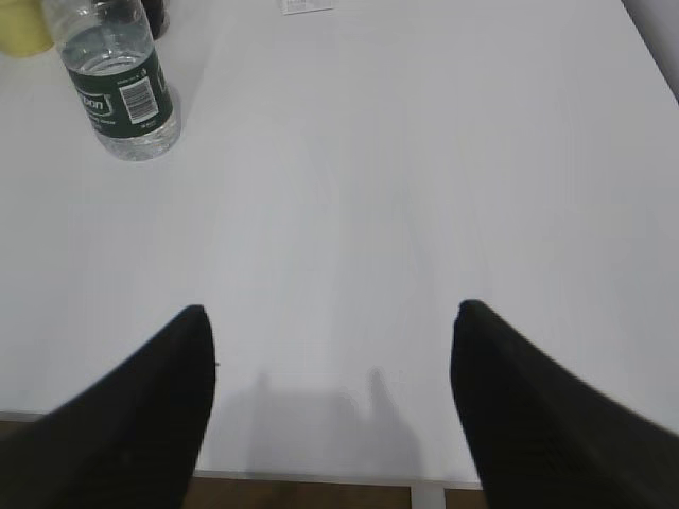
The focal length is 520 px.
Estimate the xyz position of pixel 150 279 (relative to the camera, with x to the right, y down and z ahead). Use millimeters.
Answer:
(-117, 27, 318)

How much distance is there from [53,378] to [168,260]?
0.291 ft

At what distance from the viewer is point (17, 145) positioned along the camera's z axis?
386 millimetres

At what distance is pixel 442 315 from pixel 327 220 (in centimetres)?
9.9

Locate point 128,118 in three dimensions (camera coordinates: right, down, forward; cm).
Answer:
(-14.2, -7.8, 34.9)

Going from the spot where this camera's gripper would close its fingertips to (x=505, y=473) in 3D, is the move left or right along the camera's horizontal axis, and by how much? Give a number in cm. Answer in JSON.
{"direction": "right", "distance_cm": 2.9}

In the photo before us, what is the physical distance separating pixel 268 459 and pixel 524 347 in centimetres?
19.8

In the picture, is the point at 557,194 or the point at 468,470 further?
the point at 557,194

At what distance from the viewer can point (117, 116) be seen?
0.346 metres

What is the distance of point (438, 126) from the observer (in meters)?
0.399

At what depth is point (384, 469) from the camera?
255mm

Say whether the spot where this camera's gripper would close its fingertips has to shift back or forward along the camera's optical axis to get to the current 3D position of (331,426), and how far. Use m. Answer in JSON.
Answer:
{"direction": "forward", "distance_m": 0.146}

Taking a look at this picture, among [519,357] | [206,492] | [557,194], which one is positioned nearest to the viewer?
[519,357]

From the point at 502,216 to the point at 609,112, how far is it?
144mm

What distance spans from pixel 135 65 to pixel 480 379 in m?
0.305

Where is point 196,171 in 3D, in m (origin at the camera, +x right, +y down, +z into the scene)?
(-0.103, -0.046, 0.372)

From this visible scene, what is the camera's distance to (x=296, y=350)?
29.1 cm

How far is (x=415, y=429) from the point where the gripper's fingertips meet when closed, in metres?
0.167

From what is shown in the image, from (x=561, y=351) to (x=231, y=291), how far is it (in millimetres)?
192

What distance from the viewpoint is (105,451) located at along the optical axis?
6.7 cm

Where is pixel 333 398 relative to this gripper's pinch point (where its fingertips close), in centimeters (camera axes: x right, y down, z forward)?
(-0.3, 6.1, 15.4)

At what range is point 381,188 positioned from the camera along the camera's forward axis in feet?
1.190

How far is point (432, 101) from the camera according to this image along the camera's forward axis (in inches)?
16.39

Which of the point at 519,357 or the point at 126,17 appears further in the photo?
the point at 126,17

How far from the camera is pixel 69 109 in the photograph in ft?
1.341

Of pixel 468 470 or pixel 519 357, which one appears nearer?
pixel 519 357

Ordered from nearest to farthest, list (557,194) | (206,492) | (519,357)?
(519,357) < (206,492) < (557,194)
